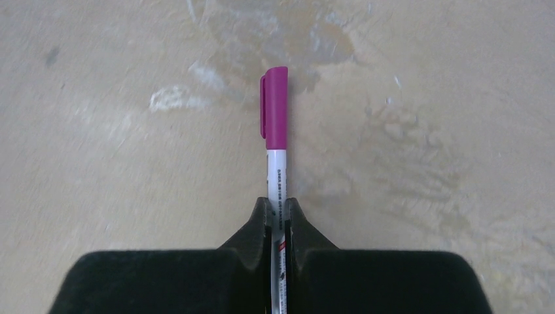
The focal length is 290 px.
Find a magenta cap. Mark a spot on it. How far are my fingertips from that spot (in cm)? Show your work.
Where the fingertips would meet: at (279, 211), depth ≈ 14.8 cm
Magenta cap: at (274, 78), depth ≈ 13.9 cm
Ahead = object depth − fingertip depth = 13.9 − 14.8 = -0.9 cm
Right of the fingertips ≈ -0.2 cm
Down from the fingertips ≈ -6.6 cm
Straight-line distance = √(ahead² + right² + down²) = √((-0.9)² + (-0.2)² + (-6.6)²) = 6.7 cm
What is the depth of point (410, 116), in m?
0.17
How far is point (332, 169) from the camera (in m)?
0.16
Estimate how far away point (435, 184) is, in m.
0.17
